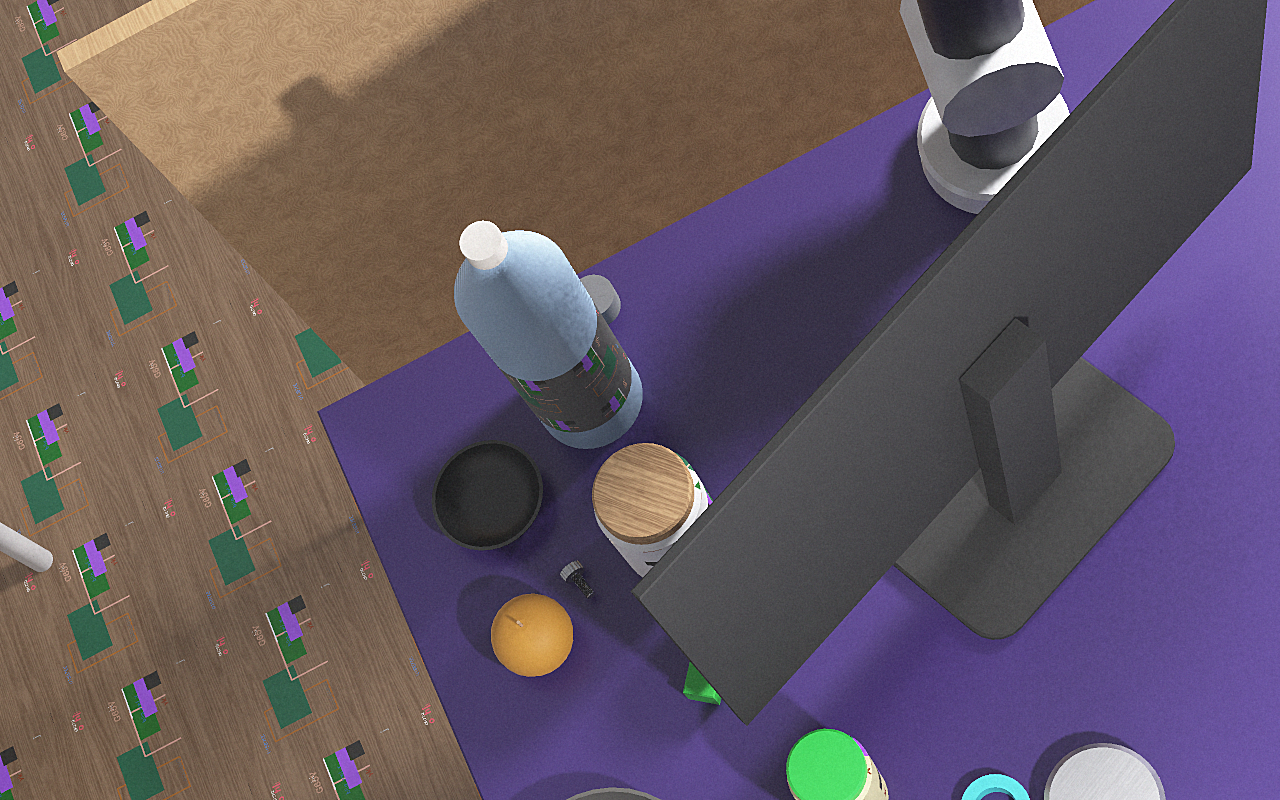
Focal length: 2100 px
What is the depth value of the bottle seen at (546,335)?
1.51 m
Next, the distance between the bolt seen at (576,577) and the jar seen at (833,769).
0.30 m
distance from the bowl seen at (487,495) to the bottle seen at (546,335)?
0.25 m
Check whether the distance from the camera to the jar seen at (833,769) exceeds 4 m.
No
Would you say the bolt seen at (576,577) is behind the spot at pixel (38,42), depth-wise, from the camera's view?
No
Relative to the camera, is the spot at pixel (402,631) nearer than the spot at pixel (918,260)?
No
